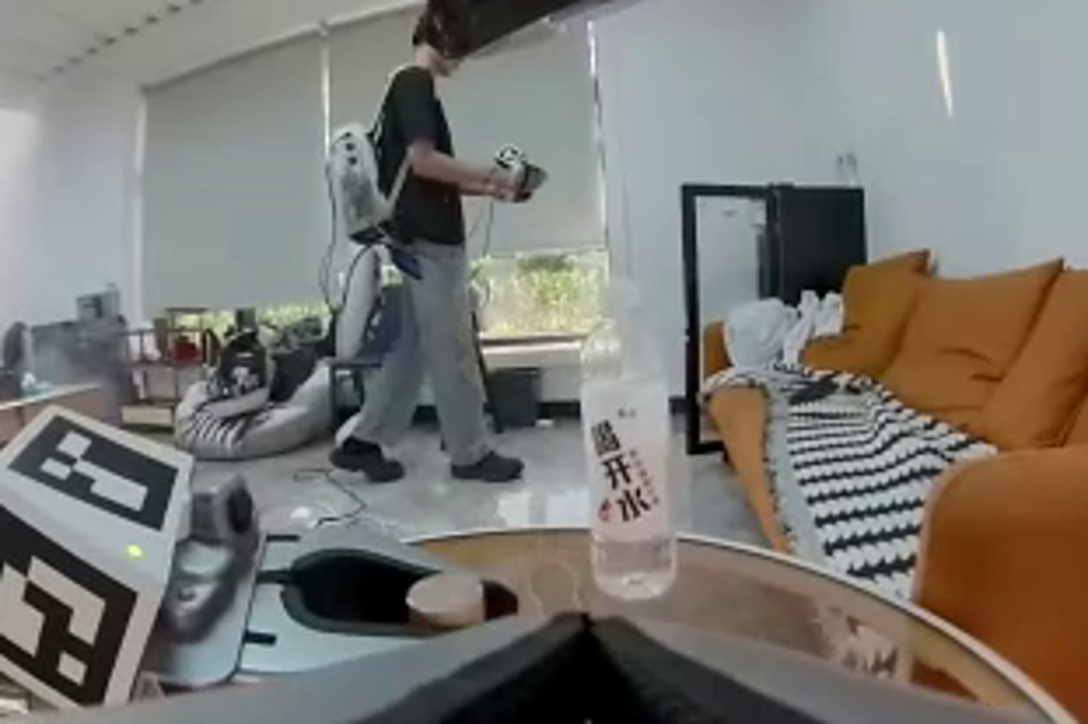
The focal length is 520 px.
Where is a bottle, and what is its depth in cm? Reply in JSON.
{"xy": [624, 386], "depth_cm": 35.8}
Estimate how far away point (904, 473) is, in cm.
72.9
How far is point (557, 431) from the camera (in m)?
2.884
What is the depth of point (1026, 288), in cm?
84.5
